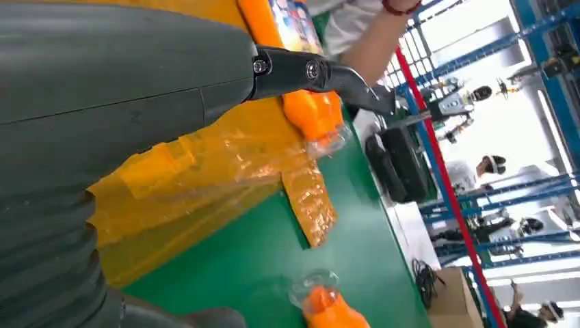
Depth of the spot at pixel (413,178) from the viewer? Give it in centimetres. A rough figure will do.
Roughly 95 cm
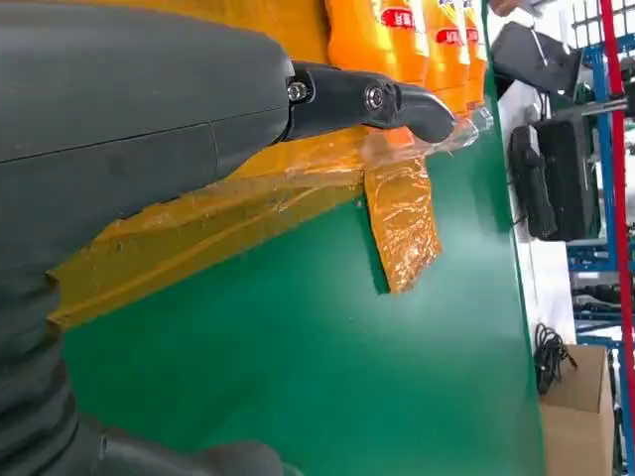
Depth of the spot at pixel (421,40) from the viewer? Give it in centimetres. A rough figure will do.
Roughly 33 cm
